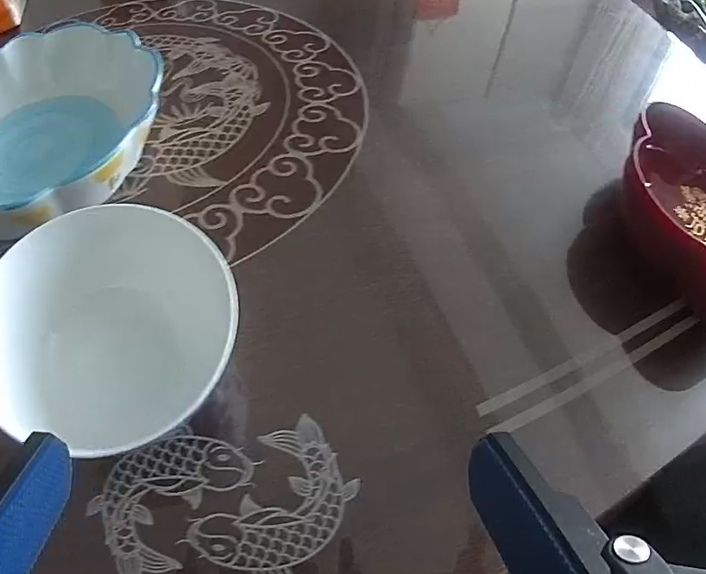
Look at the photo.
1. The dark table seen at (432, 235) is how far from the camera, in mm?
302 mm
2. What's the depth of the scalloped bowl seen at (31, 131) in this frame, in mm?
298 mm
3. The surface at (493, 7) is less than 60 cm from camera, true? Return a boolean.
true
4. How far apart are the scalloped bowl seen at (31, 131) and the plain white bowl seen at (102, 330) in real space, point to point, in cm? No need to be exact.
18 cm
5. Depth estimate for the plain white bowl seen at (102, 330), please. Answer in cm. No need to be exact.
22 cm
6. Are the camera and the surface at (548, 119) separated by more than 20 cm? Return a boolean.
true
